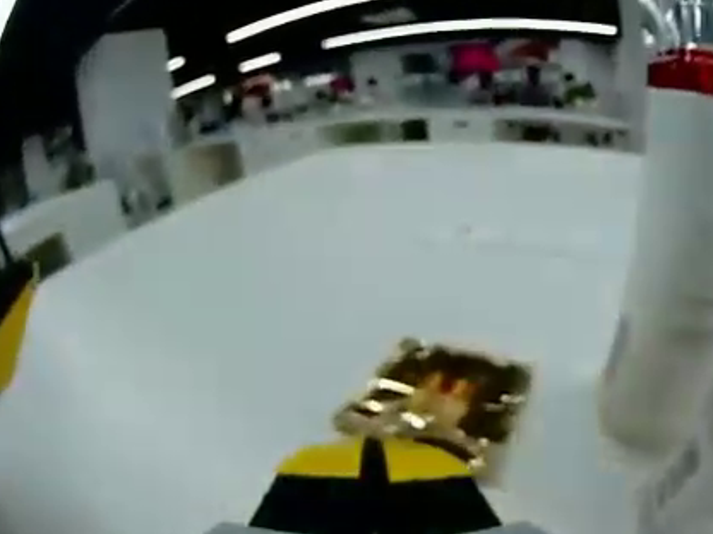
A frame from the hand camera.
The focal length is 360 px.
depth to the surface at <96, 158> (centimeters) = 335.4
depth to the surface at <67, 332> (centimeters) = 23.5
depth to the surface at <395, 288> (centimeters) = 23.4
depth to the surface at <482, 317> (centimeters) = 19.1
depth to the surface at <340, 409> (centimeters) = 14.6
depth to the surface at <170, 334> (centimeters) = 21.7
